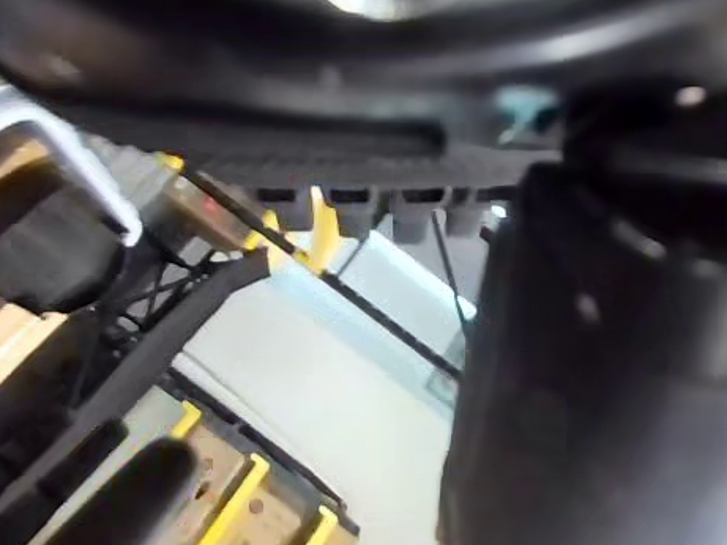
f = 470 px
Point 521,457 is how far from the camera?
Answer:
The camera is 0.053 m from point 521,457.
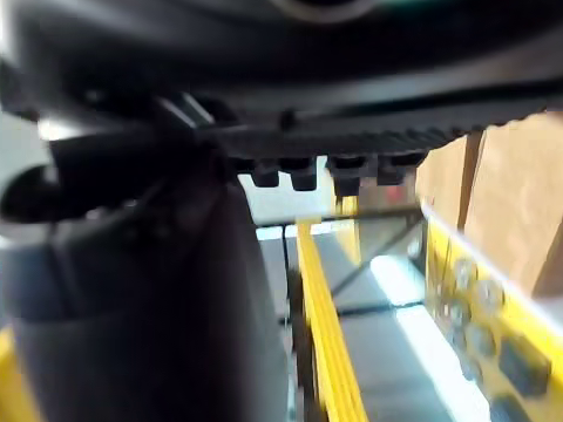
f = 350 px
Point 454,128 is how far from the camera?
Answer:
The camera is 0.064 m from point 454,128.
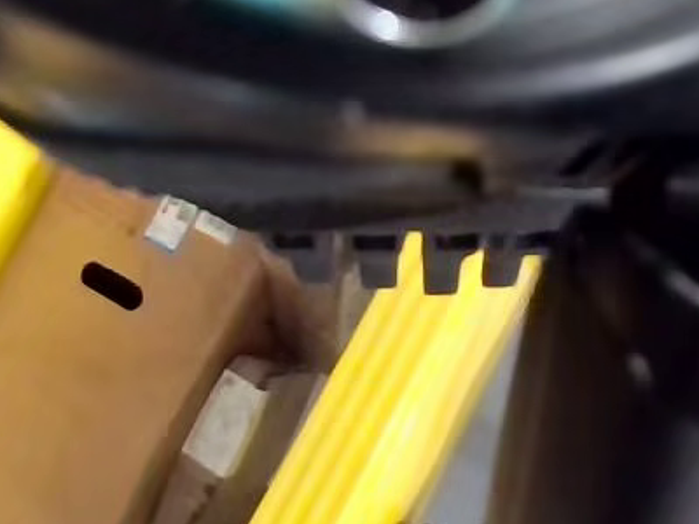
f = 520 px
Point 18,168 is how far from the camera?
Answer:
The camera is 0.630 m from point 18,168.
